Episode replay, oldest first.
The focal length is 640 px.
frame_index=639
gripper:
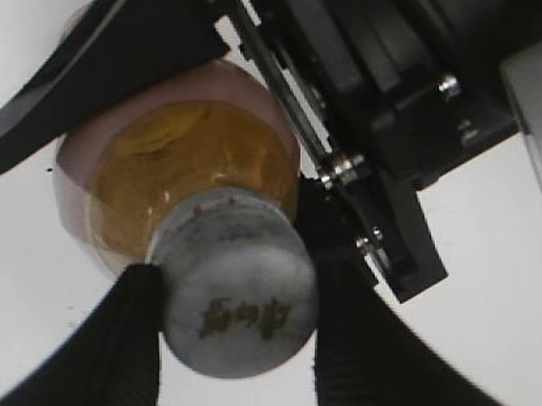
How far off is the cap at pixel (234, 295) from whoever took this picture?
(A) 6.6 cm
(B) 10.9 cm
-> (B)
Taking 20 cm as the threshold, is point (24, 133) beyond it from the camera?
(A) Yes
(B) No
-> (B)
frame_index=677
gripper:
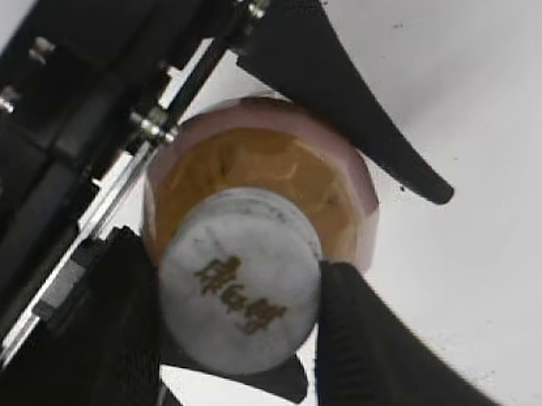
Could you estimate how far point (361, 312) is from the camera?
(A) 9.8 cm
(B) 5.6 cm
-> (A)
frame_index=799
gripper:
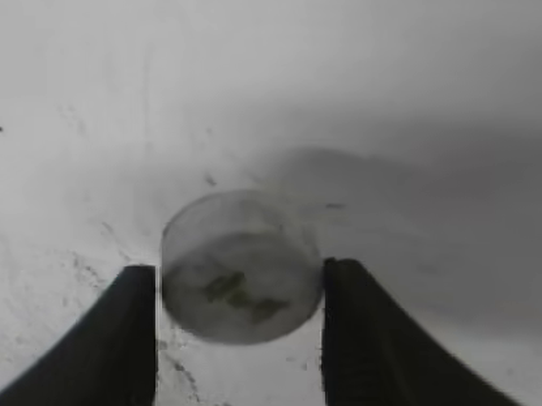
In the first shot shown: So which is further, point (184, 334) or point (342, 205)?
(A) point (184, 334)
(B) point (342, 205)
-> (B)
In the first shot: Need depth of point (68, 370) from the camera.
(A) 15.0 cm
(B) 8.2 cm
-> (B)
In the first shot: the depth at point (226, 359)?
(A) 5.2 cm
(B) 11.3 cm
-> (B)
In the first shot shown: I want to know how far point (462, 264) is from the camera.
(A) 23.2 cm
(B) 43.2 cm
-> (B)
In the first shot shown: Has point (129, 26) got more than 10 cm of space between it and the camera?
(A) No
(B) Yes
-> (B)
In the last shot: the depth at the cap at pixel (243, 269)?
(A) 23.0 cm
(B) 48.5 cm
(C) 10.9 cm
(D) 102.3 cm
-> (C)
